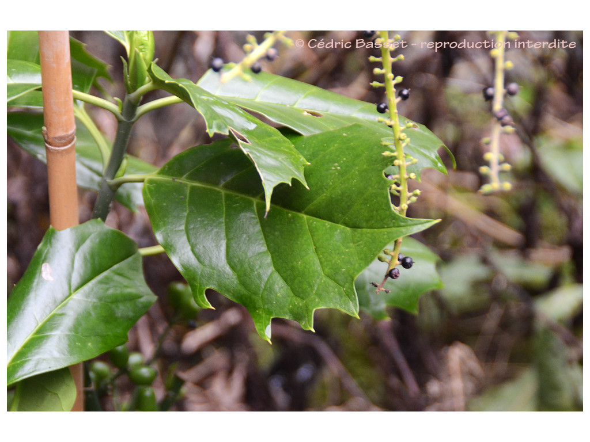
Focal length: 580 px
the green leaf located at [290, 232] grasp width ... 0.089 m.
the bamboo cane width, estimated ... 0.013 m.
estimated 3D distance, the green leaf located at [290, 232] to the berry cluster located at [498, 114] ... 0.102 m.
direct distance the fruit stem located at [397, 144]–the bamboo cane located at [59, 145] ... 0.149 m.
